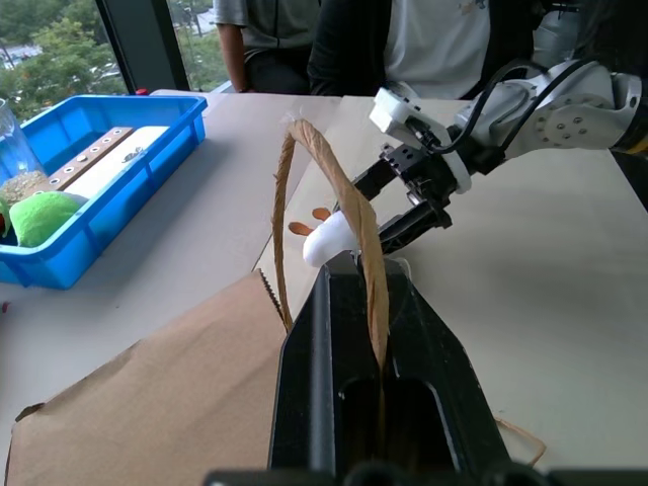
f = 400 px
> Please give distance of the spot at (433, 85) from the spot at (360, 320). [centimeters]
94.7 cm
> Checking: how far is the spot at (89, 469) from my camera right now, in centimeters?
24.6 cm
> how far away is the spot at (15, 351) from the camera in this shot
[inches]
12.7 in
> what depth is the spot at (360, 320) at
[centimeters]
6.6 cm
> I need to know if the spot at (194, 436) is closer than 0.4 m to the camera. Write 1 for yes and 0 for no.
1
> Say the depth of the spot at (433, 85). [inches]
35.5 in
